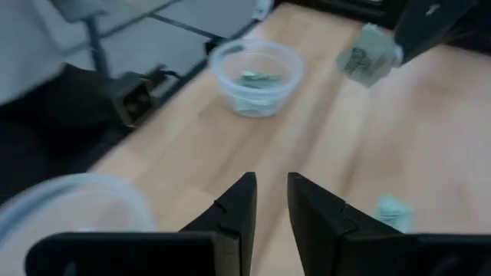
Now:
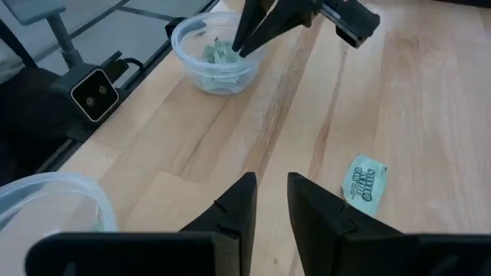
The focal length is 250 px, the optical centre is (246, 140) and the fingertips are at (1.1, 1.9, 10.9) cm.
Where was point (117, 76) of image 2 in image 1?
[155, 85]
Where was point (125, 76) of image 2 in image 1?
[163, 86]
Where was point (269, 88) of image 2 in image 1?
[300, 116]
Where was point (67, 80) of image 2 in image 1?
[114, 86]
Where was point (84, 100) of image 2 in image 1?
[125, 105]
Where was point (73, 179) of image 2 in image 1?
[107, 181]
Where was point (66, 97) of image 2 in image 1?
[111, 102]
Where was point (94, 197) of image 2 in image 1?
[130, 200]
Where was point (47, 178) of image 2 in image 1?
[83, 178]
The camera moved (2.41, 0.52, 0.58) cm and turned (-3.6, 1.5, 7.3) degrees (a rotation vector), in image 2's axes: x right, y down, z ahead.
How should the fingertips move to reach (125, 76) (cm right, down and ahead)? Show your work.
Match in image 1: (163, 86)
Lens distortion: small
Corrected for the turn = (163, 86) rotated by (3.6, -1.5, -7.3) degrees = (147, 81)
Parallax in x = 147 - 125 = 22 px
Pixels from centre = 147 - 246 = -99 px
Depth = (focal length * move right - pixels from centre * move ahead) / parallax = (250 * 2.41 - (-99) * 0.58) / 22 = (602.5 - (-57.42)) / 22 = 659.92 / 22 = 30.0 cm
Right of the camera: about -14.7 cm
Down from the camera: about -7.9 cm
From the fingertips = (right, down, depth) - fingertips = (-14.7, -7.9, 30.0) - (1.1, 1.9, 10.9) = (-15.8, -9.8, 19.1) cm
Between the fingers? no
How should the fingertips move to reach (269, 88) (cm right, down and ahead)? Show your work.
Match in image 1: (300, 116)
Lens distortion: small
Corrected for the turn = (300, 116) rotated by (3.6, -1.5, -7.3) degrees = (289, 94)
Parallax in x = 289 - 269 = 20 px
Pixels from centre = 289 - 246 = 43 px
Depth = (focal length * move right - pixels from centre * move ahead) / parallax = (250 * 2.41 - 43 * 0.58) / 20 = (602.5 - 24.94) / 20 = 577.56 / 20 = 28.9 cm
Right of the camera = (x - centre x) * depth / focal length = (269 - 246) * 28.9 / 250 = 2.7 cm
Down from the camera = (y - centre y) * depth / focal length = (88 - 140) * 28.9 / 250 = -6.0 cm
From the fingertips = (right, down, depth) - fingertips = (2.7, -6.0, 28.9) - (1.1, 1.9, 10.9) = (1.6, -7.9, 18.0) cm
Between the fingers? no
